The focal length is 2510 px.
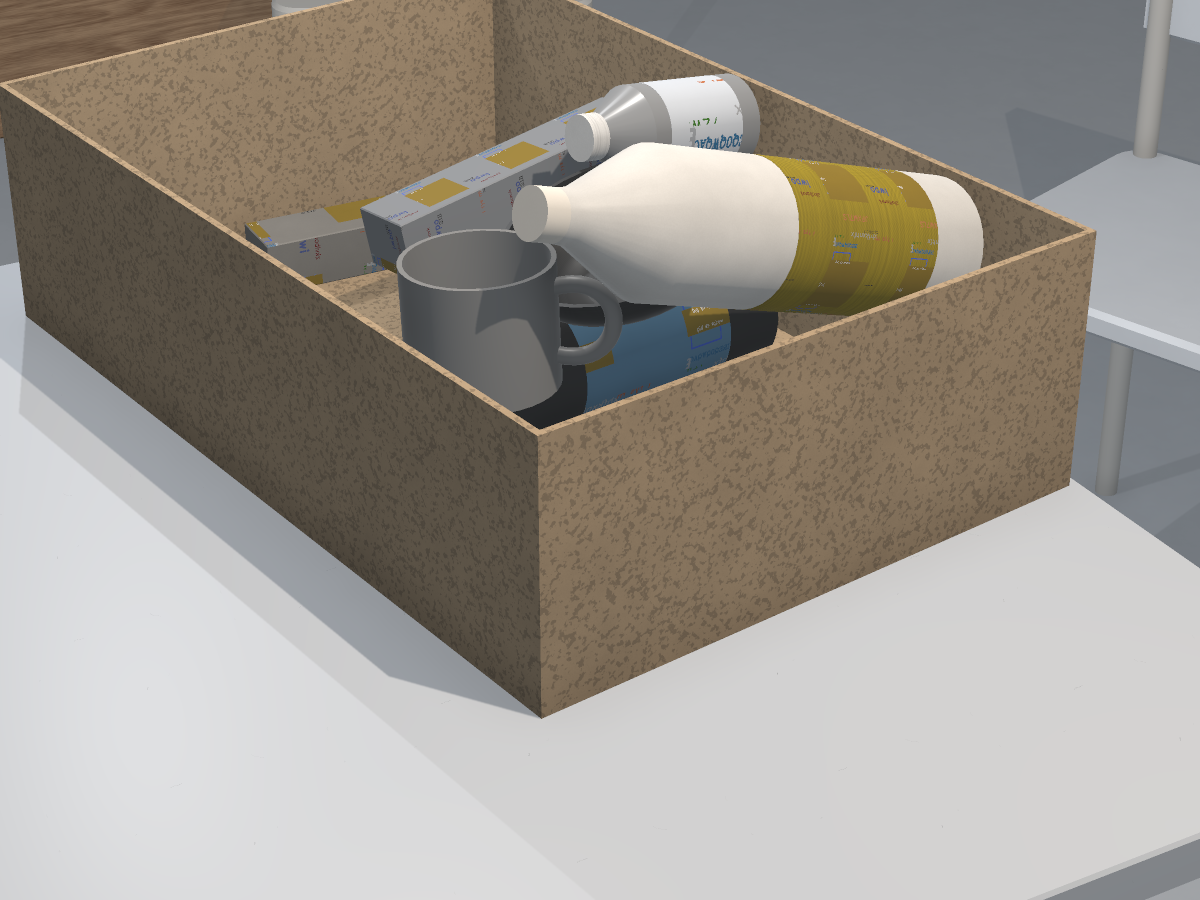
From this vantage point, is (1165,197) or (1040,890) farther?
(1165,197)

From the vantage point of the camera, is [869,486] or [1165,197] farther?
[1165,197]

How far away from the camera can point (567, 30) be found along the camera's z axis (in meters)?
1.801

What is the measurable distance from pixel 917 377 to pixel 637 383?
22.7 cm

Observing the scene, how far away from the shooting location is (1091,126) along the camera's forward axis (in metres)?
4.247

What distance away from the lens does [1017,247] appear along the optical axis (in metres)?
1.496

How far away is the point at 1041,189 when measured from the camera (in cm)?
401.5

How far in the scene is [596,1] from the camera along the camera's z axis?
15.731 feet

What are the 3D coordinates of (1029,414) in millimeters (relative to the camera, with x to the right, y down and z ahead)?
(253, -21, 1476)

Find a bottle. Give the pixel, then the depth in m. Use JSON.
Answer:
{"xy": [755, 230], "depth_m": 1.363}

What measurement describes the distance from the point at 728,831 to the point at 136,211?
56.6 centimetres

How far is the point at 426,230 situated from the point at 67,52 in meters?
2.756

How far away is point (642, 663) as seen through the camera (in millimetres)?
1349

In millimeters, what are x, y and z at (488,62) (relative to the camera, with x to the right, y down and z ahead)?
(-84, -292, 1888)

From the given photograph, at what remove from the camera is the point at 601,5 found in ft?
15.666

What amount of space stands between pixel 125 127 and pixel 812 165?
21.10 inches

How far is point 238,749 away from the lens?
4.243ft

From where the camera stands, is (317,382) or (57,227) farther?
(57,227)
